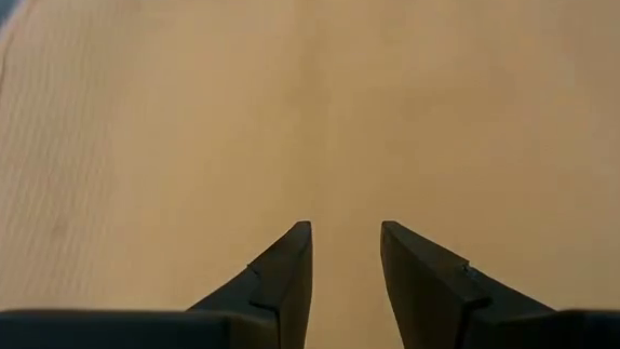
depth order pixel [482, 228] vs pixel [446, 55] - farther - pixel [446, 55]
estimated depth of pixel [209, 50] - 203 millimetres
more remote of pixel [318, 81] and pixel [360, 224] - pixel [318, 81]
